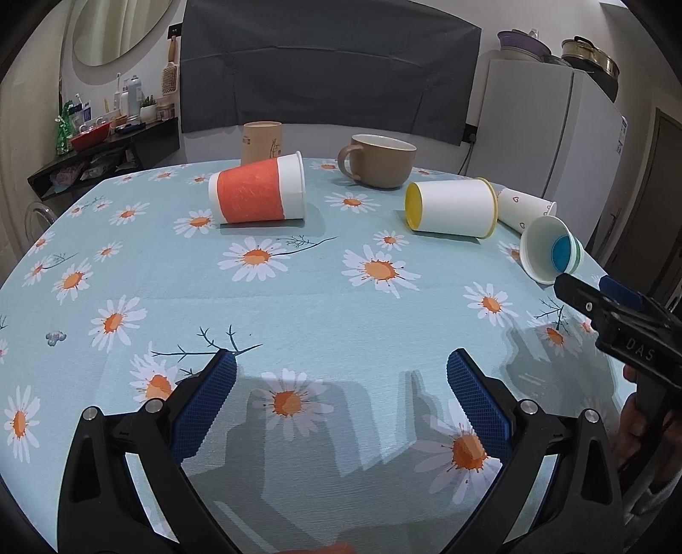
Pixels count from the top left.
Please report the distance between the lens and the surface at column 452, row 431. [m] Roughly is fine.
Around 0.12 metres
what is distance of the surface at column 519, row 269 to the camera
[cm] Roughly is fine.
Around 25 centimetres
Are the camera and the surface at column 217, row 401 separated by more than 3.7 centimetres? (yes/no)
Yes
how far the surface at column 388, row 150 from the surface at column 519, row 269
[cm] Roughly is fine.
Around 22 centimetres
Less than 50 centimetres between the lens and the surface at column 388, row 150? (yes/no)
Yes
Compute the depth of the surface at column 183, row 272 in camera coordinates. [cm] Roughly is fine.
Around 19 centimetres
